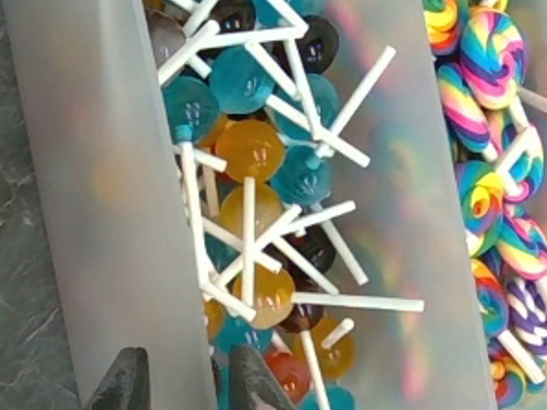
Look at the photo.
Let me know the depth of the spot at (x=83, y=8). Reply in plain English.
From the lens, the spot at (x=83, y=8) is about 14.8 cm away.
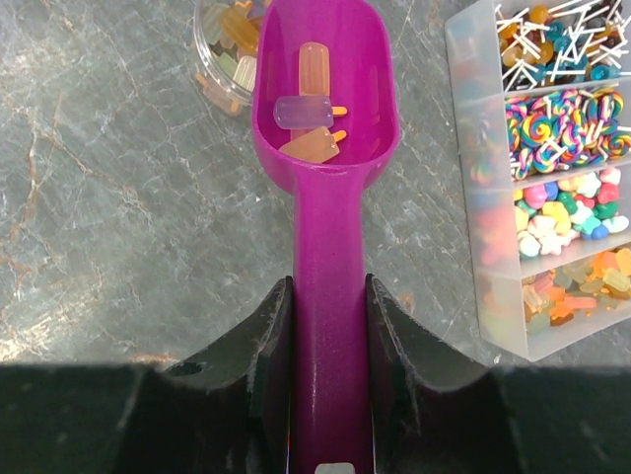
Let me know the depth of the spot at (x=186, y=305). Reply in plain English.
From the lens, the spot at (x=186, y=305) is about 29.8 cm away.
